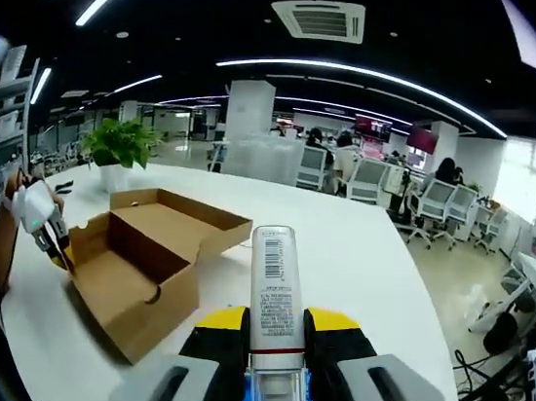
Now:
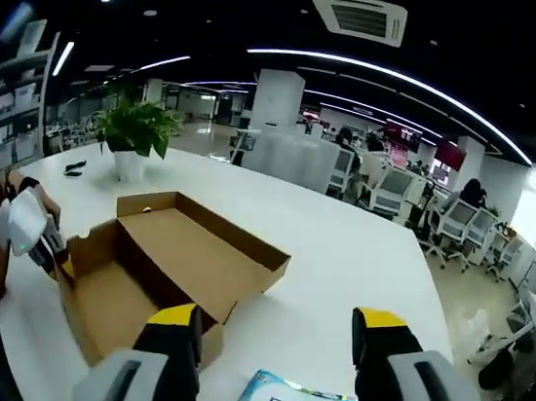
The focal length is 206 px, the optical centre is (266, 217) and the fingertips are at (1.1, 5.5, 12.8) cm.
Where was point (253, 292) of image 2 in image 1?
[219, 244]
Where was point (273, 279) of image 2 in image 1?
[237, 239]
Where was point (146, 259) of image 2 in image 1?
[138, 235]
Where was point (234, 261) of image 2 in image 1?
[205, 230]
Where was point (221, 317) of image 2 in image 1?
[193, 258]
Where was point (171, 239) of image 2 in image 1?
[155, 220]
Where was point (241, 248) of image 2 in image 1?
[210, 222]
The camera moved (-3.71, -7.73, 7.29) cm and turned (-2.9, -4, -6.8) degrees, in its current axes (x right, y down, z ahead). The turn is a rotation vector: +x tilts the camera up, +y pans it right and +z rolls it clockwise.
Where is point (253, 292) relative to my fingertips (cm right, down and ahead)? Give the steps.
In image 1: (219, 244)
Lens distortion: small
With the camera's turn undone = (219, 244) rotated by (2.9, 4, 6.8) degrees = (232, 228)
Shift in y = 228 − 292 = -64 px
Pixels from centre = 228 − 217 = 11 px
Depth = (focal length × move down − pixels from centre × move ahead) ÷ shift = (206 × (-7.73) − 11 × 7.29) ÷ (-64) = (-1592.38 − 80.19) ÷ (-64) = -1672.57 ÷ (-64) = 26.1 cm
Right of the camera ≈ -1.7 cm
Down from the camera ≈ 10.0 cm
From the fingertips = (right, down, depth) − fingertips = (-1.7, 10.0, 26.1) − (1.1, 5.5, 12.8) = (-2.8, 4.5, 13.3) cm
Would closing now pinch that exact spot? no
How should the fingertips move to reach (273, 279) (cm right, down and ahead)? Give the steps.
In image 1: (237, 239)
Lens distortion: small
With the camera's turn undone = (237, 239) rotated by (2.9, 4, 6.8) degrees = (250, 226)
Shift in y = 226 − 279 = -53 px
Pixels from centre = 226 − 217 = 9 px
Depth = (focal length × move down − pixels from centre × move ahead) ÷ shift = (206 × (-7.73) − 9 × 7.29) ÷ (-53) = (-1592.38 − 65.61) ÷ (-53) = -1657.99 ÷ (-53) = 31.3 cm
Right of the camera ≈ 1.1 cm
Down from the camera ≈ 9.7 cm
From the fingertips = (right, down, depth) − fingertips = (1.1, 9.7, 31.3) − (1.1, 5.5, 12.8) = (0.0, 4.2, 18.5) cm
Would closing now pinch that exact spot? no
